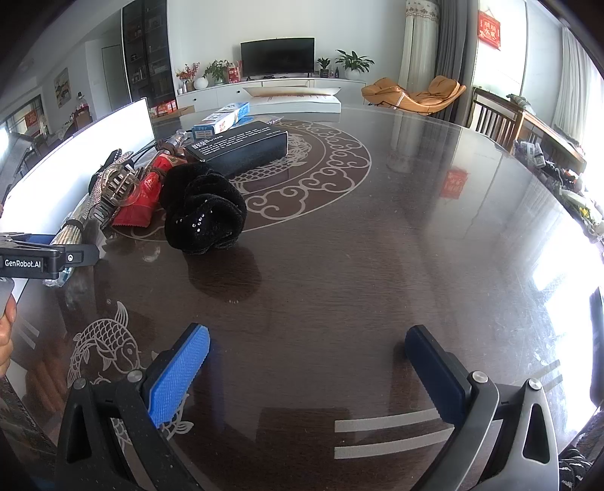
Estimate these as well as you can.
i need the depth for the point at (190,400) Its depth is about 90mm.
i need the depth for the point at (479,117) Its depth is about 1445mm.
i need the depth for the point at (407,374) Its depth is about 100mm.
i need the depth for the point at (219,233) Its depth is about 125mm.
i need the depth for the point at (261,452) Its depth is about 76mm.
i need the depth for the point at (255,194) Its depth is about 201mm.
